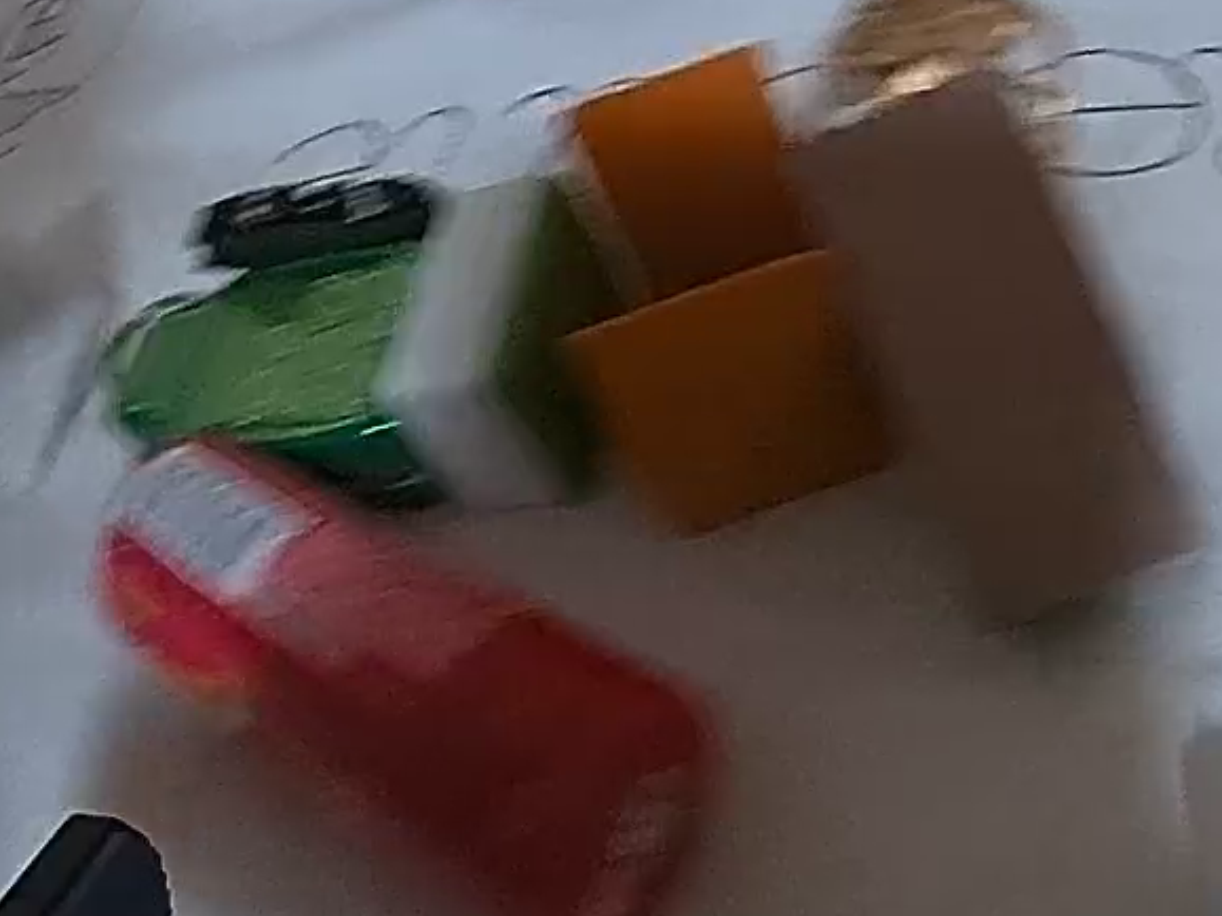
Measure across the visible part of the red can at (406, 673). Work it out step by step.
True span: about 2.8 cm
Endpoints: (336, 786), (470, 571)
Apparent span = sqrt((470 - 336)^2 + (786 - 571)^2) = 253 px
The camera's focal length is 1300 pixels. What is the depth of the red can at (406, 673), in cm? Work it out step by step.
Depth = focal length * true span / apparent span = 1300 * 2.8 / 253 = 14.4 cm
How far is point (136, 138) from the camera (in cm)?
28.6
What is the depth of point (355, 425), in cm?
17.4
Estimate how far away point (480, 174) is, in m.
0.230
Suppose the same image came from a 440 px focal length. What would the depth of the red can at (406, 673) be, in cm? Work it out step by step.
Depth = focal length * true span / apparent span = 440 * 2.8 / 253 = 4.9 cm
